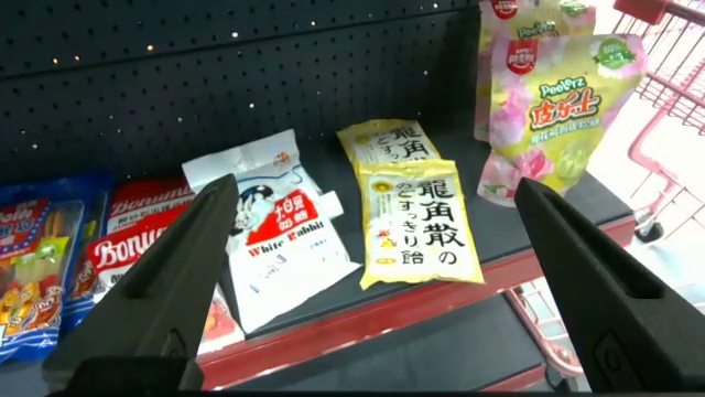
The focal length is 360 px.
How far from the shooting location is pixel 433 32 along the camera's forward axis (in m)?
0.503

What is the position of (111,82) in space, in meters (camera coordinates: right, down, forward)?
(-0.277, -0.143, 0.411)

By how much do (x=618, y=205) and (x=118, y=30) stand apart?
0.640 metres

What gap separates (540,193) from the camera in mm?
116

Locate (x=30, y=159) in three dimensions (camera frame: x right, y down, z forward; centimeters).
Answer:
(-39.5, -5.8, 43.8)

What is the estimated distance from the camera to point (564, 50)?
1.265ft

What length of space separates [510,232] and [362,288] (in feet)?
0.667

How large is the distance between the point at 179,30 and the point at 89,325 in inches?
16.52

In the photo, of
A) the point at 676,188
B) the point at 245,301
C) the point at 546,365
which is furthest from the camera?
the point at 676,188

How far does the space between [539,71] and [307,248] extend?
0.315 metres

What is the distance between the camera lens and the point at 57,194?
44.3 centimetres

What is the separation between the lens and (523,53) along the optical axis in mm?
383

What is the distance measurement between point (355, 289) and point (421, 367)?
0.410 meters

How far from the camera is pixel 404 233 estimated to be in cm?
41.3

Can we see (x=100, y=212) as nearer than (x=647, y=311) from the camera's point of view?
No

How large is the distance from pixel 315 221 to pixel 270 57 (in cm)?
21.8

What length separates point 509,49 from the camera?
38.0 cm

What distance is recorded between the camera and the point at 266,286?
371 millimetres

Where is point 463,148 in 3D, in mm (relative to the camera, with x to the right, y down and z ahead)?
(168, -89, 549)

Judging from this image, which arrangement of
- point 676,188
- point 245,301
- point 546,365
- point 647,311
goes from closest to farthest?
1. point 647,311
2. point 245,301
3. point 546,365
4. point 676,188

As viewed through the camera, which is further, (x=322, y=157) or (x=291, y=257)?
(x=322, y=157)

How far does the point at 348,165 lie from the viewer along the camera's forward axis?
520 mm

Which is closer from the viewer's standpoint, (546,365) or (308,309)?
(308,309)
